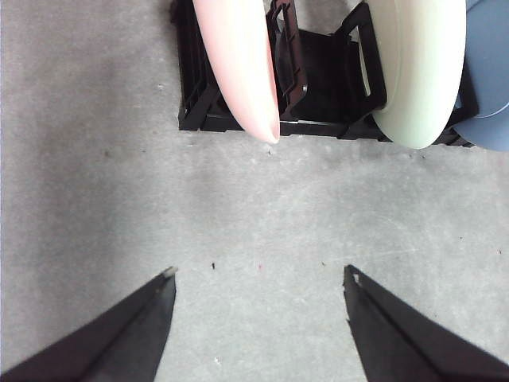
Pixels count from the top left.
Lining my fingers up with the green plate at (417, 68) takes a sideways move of four inches right.
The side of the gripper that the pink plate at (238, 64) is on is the left.
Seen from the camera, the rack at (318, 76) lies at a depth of fifteen inches.
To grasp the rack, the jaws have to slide right.
